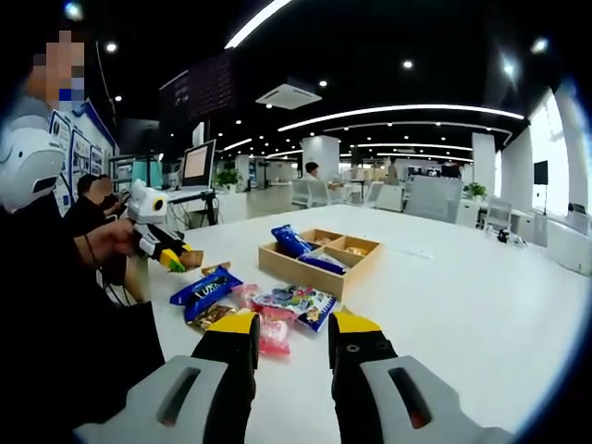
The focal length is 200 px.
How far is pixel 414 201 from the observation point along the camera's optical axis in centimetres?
121.8

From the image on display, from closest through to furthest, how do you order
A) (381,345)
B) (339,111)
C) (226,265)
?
(381,345), (226,265), (339,111)

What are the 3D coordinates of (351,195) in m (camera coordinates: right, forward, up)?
(1.138, 3.726, 0.579)

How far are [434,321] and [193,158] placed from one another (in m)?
1.152

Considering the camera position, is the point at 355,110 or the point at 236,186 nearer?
the point at 236,186

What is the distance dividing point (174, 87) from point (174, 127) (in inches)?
10.19

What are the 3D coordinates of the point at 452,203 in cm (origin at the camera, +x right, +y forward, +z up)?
(101.2, 94.1, 13.4)

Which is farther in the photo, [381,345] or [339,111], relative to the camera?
[339,111]

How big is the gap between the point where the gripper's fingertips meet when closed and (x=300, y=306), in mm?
129

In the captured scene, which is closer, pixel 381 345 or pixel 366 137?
pixel 381 345

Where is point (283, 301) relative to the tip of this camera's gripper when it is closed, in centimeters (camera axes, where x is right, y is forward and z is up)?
(-2.7, 13.1, -5.2)

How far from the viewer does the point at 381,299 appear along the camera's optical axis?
286mm

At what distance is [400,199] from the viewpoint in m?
4.843

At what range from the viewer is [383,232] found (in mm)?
659

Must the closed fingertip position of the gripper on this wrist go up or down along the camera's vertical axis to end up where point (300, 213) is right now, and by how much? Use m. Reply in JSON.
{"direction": "up", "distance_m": 0.115}

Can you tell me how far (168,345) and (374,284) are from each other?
0.352 metres

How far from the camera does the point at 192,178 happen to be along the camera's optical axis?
36.02 inches

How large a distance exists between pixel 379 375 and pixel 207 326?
0.772 feet

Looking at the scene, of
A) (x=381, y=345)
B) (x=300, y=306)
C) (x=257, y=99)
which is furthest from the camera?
(x=257, y=99)

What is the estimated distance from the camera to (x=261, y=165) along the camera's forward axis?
17.389ft

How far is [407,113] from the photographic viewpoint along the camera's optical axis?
11.796ft

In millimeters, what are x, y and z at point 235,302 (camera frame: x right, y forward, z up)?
(-96, 288, -125)

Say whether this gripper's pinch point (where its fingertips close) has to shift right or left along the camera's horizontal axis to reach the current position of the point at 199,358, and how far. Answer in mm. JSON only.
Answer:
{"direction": "left", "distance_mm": 49}

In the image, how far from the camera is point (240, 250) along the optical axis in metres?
0.514

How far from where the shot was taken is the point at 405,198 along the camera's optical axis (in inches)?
188.86

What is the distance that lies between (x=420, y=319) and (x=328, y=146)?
5.625 meters

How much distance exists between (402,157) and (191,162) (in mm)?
5789
